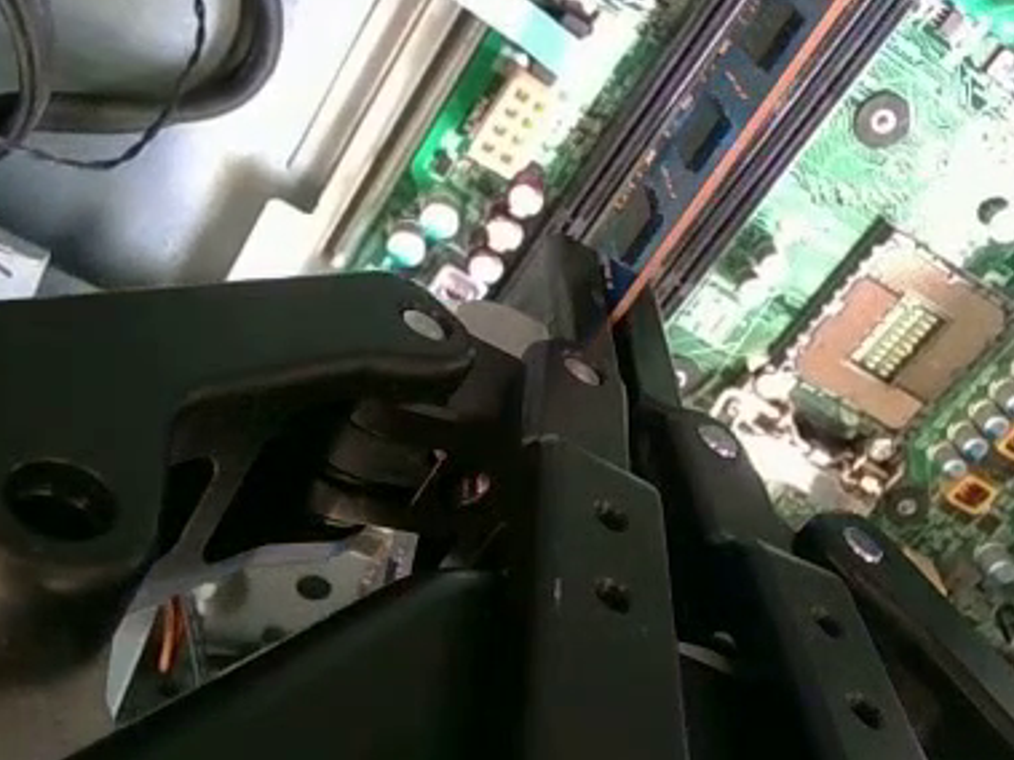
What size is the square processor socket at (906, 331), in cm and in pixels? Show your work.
Actual size ≈ 4.0 cm
Endpoints: (850, 406), (953, 269)
Apparent size = √((953 - 850)² + (406 - 269)²) = 171 px
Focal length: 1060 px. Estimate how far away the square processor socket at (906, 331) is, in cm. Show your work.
Depth = focal length × actual size / apparent size = 1060 × 4.0 / 171 = 24.8 cm
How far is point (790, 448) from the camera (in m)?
0.260
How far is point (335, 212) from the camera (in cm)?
24.3
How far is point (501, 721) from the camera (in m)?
0.070
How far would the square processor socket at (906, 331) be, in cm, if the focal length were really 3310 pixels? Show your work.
Depth = focal length × actual size / apparent size = 3310 × 4.0 / 171 = 77.4 cm
